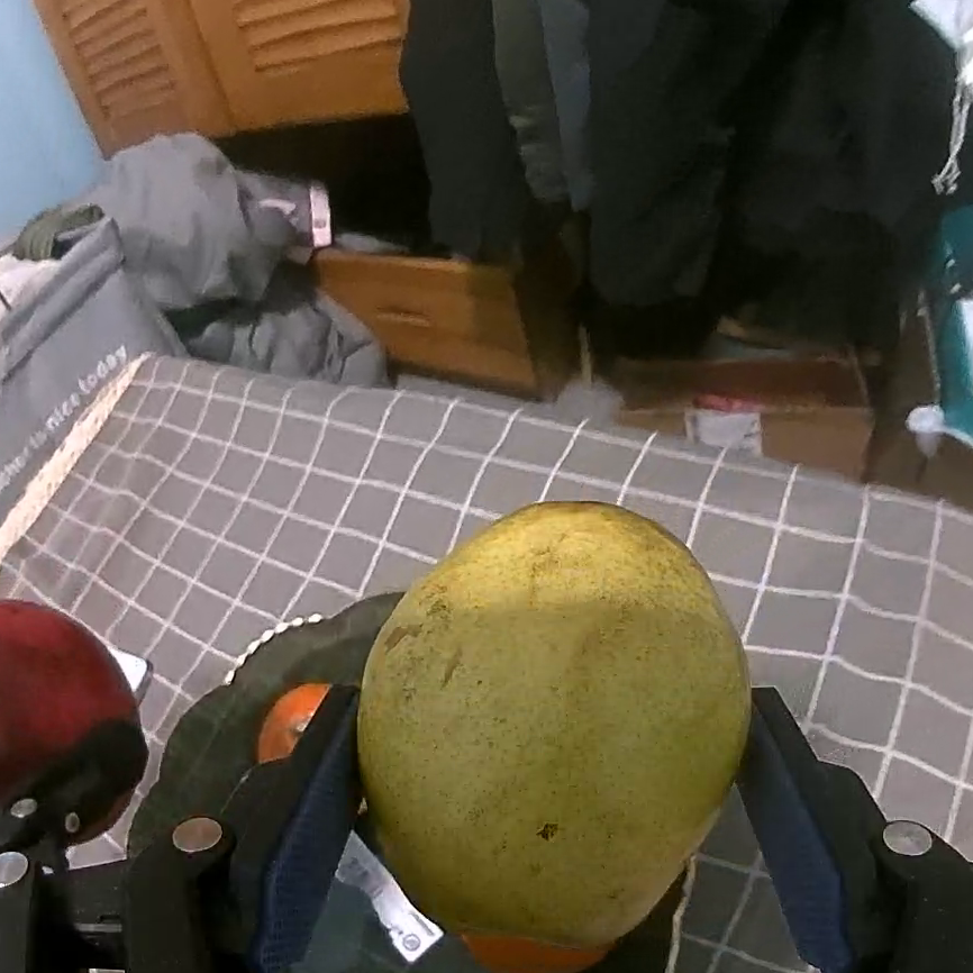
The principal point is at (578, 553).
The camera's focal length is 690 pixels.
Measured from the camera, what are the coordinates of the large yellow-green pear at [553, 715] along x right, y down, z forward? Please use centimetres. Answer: (0.0, 2.5, 9.1)
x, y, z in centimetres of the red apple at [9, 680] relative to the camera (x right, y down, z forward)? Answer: (-13.6, 3.8, 13.2)
